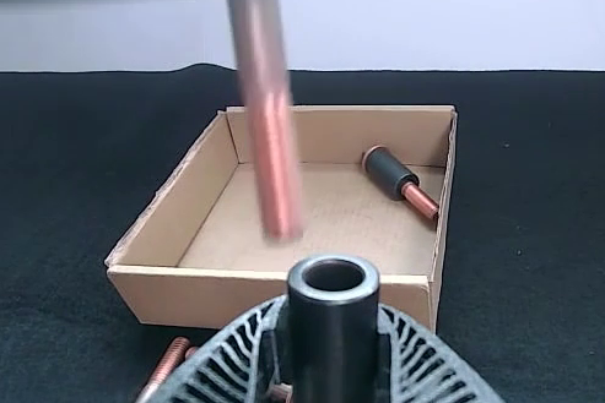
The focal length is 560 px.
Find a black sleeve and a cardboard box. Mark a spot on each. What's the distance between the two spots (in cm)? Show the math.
Black sleeve: at (331, 354), depth ≈ 11.5 cm
Cardboard box: at (273, 278), depth ≈ 24.8 cm
Offset across the image ≈ 3.0 cm
Depth offset = 24.8 - 11.5 = 13.3 cm
Straight-line distance = √(offset across the image² + depth offset²) = √(3.0² + 13.3²) = 13.6 cm
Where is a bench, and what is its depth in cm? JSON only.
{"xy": [572, 310], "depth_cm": 27.2}
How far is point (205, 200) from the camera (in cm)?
35.1
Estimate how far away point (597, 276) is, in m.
0.287
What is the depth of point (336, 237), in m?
0.327
